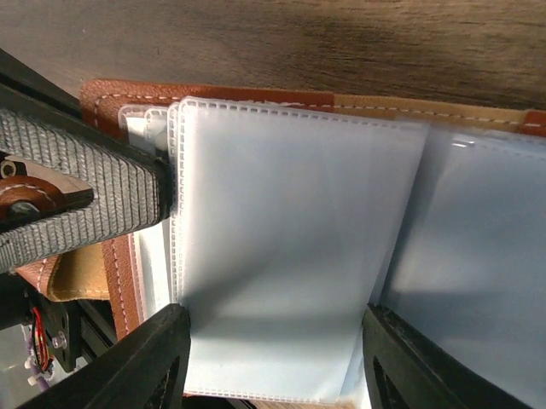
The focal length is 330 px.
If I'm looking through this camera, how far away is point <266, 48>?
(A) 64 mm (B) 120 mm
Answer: (B) 120 mm
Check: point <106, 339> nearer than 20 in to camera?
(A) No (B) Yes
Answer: (B) Yes
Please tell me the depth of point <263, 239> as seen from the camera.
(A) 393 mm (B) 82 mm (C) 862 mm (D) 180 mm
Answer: (B) 82 mm
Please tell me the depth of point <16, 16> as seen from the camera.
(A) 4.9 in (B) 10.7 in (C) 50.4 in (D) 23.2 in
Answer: (B) 10.7 in
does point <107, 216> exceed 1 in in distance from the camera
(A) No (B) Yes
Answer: (B) Yes
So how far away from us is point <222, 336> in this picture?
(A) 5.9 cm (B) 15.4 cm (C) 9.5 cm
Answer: (C) 9.5 cm
